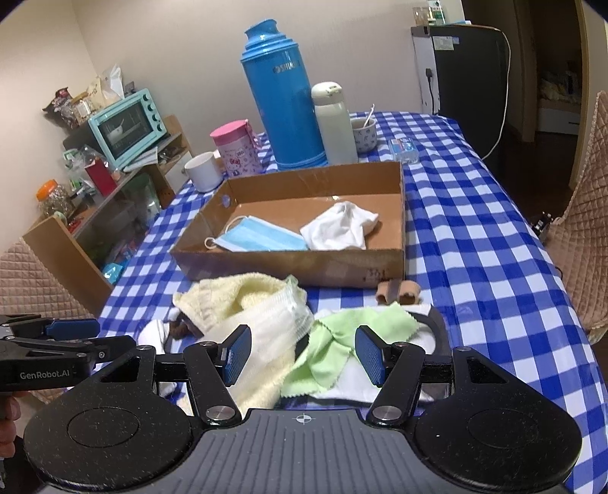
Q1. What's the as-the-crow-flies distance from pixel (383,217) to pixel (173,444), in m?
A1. 0.428 m.

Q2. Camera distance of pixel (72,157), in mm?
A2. 883 mm.

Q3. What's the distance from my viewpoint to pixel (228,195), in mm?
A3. 542 mm.

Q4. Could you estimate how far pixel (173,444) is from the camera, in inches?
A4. 1.7 in.

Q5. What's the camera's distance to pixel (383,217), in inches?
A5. 16.9 in.

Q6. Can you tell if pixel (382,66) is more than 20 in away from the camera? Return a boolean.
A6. True

